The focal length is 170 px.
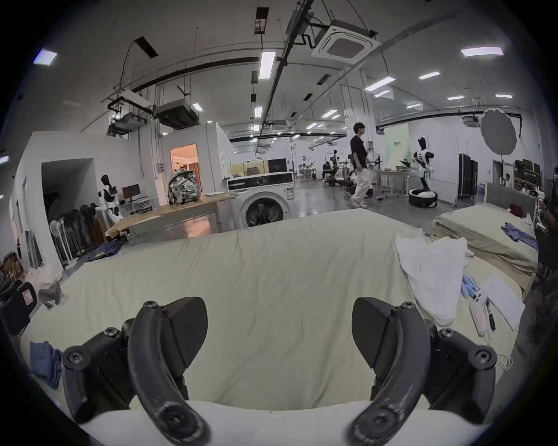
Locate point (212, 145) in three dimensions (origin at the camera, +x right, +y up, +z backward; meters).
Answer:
(-2.527, 2.952, -5.499)

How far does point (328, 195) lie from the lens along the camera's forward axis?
4900mm

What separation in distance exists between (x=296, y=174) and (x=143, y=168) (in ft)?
21.597

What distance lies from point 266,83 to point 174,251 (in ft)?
26.849

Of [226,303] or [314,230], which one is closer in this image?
[226,303]

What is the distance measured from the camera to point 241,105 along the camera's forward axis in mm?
7001

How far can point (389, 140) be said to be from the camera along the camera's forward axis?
403.0 centimetres

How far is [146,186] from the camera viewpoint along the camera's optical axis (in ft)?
15.230

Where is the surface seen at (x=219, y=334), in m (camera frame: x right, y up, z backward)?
(-0.132, -0.249, -0.301)

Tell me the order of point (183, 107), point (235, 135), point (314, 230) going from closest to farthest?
point (314, 230) < point (183, 107) < point (235, 135)

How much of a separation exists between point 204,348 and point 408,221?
9.989 feet

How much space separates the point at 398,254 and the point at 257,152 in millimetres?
8091

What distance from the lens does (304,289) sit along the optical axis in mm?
423

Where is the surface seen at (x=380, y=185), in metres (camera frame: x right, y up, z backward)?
(3.761, 1.372, -5.263)

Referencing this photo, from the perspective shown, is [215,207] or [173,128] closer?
[215,207]

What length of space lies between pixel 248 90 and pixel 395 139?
6.637m

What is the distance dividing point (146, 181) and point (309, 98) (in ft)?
29.130

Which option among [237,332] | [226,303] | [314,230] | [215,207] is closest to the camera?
[237,332]

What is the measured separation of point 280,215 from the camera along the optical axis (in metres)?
1.572

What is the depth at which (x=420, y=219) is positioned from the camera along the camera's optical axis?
220.3 cm

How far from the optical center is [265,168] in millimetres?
7572

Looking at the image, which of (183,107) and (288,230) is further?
(183,107)

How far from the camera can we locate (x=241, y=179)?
138.0cm
